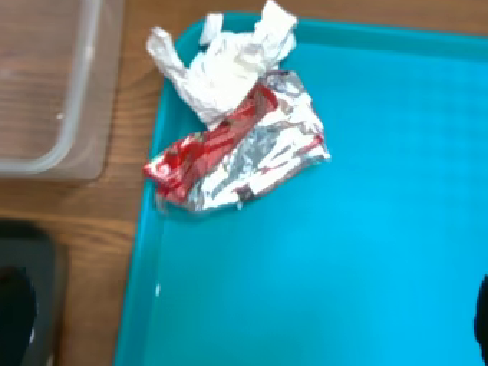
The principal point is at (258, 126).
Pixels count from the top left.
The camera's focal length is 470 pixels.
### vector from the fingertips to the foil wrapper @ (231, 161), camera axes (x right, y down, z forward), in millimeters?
(-15, -11, 201)

